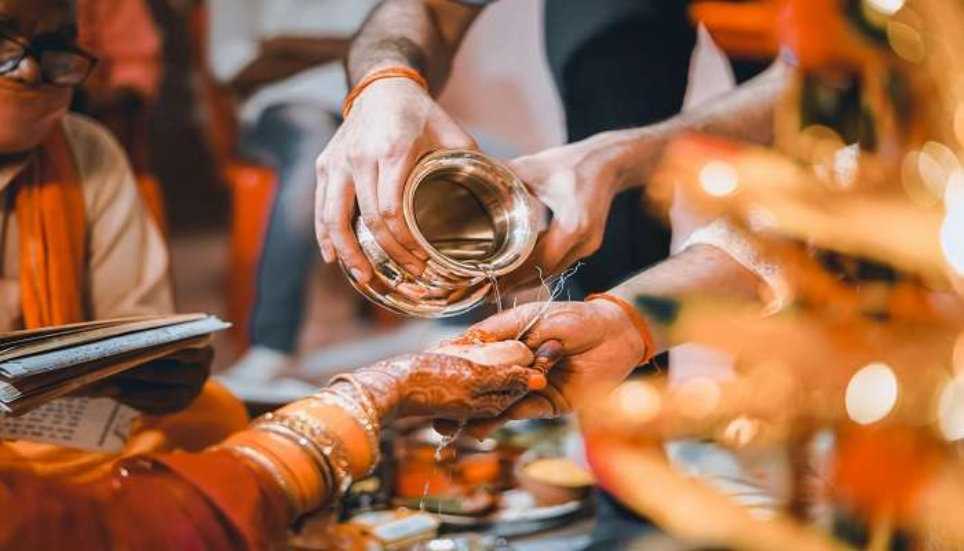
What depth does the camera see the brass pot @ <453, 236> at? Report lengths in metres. 1.157 m
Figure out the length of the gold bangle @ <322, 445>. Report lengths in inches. 2.9 in
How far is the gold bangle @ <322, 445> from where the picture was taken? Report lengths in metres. 1.027 m
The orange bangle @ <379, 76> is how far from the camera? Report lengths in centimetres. 120.4 cm
